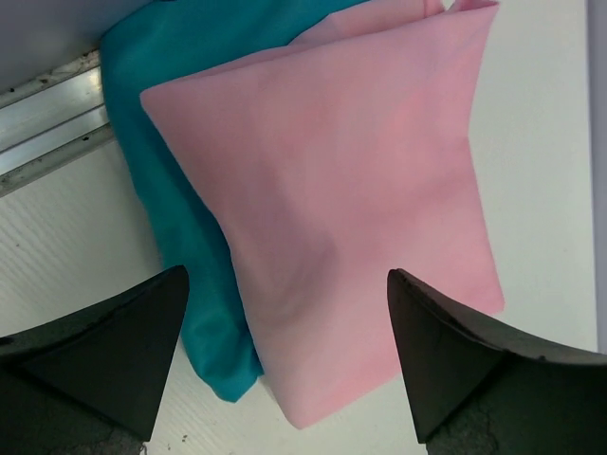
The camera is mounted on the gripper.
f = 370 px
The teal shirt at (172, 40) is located 12.5 cm from the end effector's fingertips.
